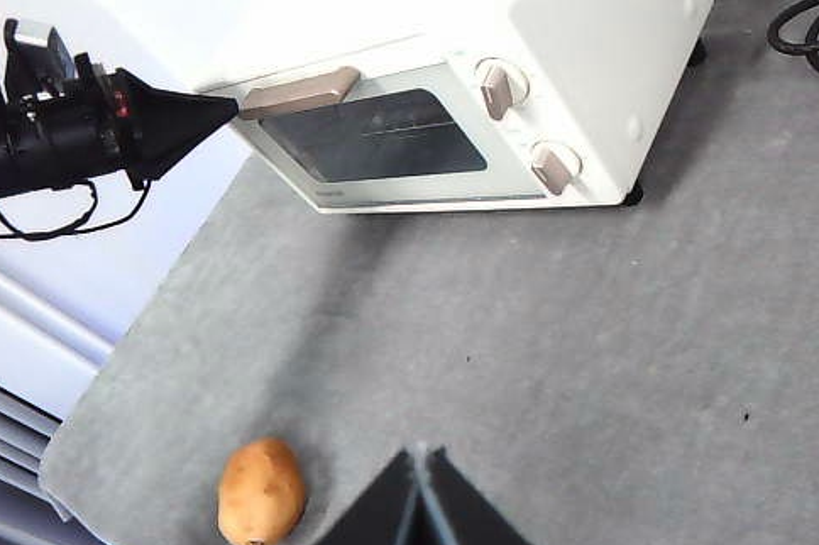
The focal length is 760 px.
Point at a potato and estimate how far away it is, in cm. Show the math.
Pixel: (261, 491)
Endpoints: (242, 449), (274, 543)
Apparent span = √((274 - 242)² + (543 - 449)²) = 99 px
Real span ≈ 7.7 cm
Distance from the camera = focal length · real span / apparent span = 760 · 7.7 / 99 = 59.1 cm
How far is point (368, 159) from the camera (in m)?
0.639
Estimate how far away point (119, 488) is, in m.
0.771
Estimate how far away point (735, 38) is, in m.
0.611
